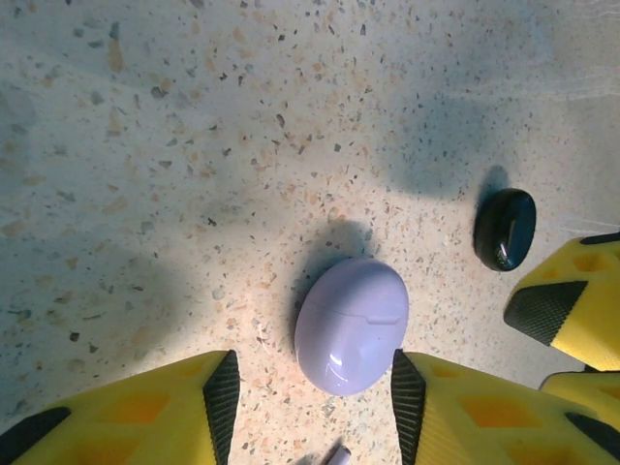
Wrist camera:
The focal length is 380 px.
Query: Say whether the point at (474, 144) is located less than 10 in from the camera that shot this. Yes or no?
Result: Yes
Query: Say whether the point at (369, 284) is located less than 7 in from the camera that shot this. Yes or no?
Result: Yes
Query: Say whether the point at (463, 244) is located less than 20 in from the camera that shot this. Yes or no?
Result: Yes
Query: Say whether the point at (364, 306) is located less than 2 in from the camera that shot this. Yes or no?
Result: No
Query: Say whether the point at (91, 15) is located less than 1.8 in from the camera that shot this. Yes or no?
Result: No
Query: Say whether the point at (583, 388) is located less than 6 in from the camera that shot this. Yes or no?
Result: Yes
